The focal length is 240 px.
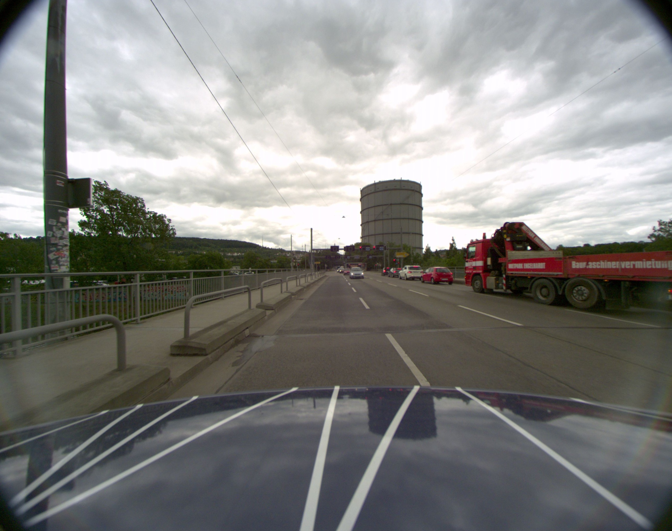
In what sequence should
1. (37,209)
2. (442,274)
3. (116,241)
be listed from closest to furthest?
(37,209)
(442,274)
(116,241)

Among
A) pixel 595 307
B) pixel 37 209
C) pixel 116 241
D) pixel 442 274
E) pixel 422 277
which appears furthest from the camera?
pixel 116 241

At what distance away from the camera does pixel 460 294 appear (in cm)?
1266

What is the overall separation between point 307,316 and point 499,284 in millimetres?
9637

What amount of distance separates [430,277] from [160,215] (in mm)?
58156

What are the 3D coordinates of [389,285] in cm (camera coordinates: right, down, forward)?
(405, 132, 1817)

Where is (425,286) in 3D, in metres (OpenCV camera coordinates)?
(6.45, 1.36, 17.30)

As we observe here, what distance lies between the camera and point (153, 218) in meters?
50.6

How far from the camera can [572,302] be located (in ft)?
25.4

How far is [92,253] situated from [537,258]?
73153 mm

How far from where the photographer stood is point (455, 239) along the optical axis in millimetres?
50232

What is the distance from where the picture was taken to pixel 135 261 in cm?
4789

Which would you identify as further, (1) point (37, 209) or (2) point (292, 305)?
(2) point (292, 305)

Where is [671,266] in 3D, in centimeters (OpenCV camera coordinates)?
(768, -4, 543)

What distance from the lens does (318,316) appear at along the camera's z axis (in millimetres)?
8060

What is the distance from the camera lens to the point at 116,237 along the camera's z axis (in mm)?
44652

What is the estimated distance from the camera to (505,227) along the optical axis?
11.3m

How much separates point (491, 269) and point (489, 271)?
40cm

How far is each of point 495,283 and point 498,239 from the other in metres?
2.20

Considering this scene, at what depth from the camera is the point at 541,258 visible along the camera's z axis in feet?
34.9

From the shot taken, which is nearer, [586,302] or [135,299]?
[135,299]

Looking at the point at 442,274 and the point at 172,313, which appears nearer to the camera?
the point at 172,313

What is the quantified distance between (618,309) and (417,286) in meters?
10.7
